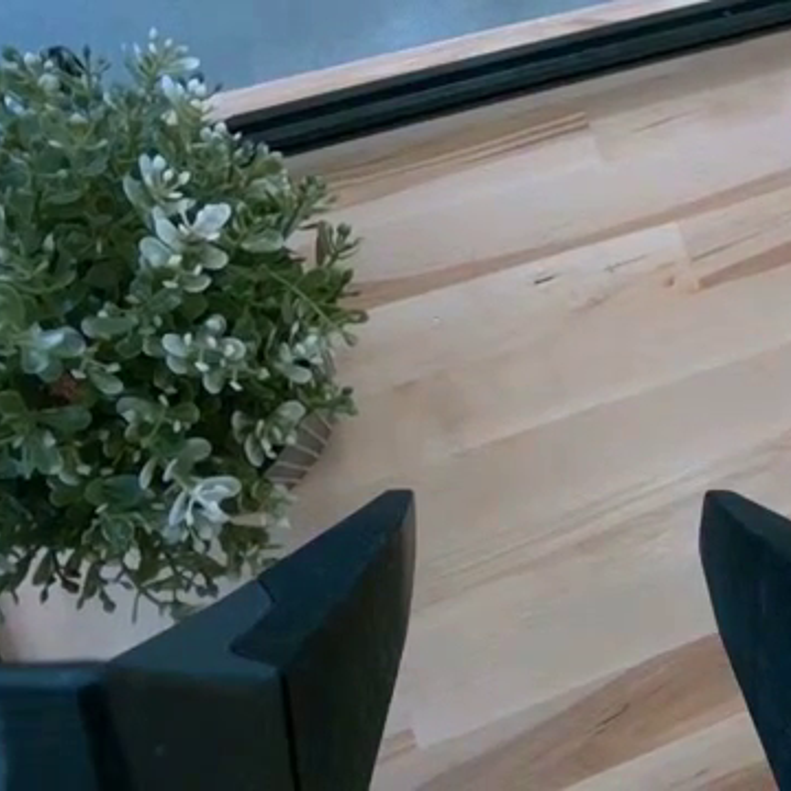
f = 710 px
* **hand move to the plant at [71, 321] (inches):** 4.4 left, 0.6 up and 2.6 forward
